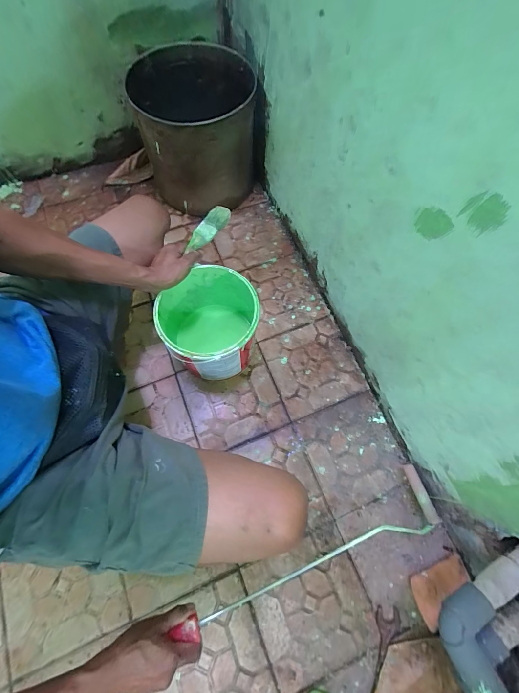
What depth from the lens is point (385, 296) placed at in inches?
20.30

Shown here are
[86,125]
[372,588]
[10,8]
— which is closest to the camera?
[372,588]

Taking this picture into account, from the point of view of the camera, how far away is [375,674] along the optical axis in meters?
0.504

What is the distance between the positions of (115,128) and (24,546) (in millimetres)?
1007

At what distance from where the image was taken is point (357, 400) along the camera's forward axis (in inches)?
26.41

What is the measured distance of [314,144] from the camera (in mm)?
562

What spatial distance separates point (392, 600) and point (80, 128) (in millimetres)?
1316

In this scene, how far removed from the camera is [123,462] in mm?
371

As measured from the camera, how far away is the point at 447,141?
0.334 m

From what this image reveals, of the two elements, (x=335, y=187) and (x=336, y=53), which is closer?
(x=336, y=53)

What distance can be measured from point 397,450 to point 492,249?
1.494ft

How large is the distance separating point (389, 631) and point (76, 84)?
4.454 ft

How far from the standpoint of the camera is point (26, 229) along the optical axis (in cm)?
37.8

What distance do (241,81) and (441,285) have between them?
0.687 meters

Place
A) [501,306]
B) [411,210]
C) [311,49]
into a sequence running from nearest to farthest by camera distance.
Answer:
1. [501,306]
2. [411,210]
3. [311,49]

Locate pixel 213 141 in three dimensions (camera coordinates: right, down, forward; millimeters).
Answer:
(-104, -462, 672)

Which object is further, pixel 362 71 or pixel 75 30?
pixel 75 30

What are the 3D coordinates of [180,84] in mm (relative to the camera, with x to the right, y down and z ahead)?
(-209, -686, 783)

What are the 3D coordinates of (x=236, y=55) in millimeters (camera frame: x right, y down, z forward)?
(-56, -721, 740)

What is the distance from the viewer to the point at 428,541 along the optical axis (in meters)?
0.578

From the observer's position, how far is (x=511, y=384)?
346 mm

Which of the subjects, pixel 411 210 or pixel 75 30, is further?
pixel 75 30

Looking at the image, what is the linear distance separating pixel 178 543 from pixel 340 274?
552 millimetres
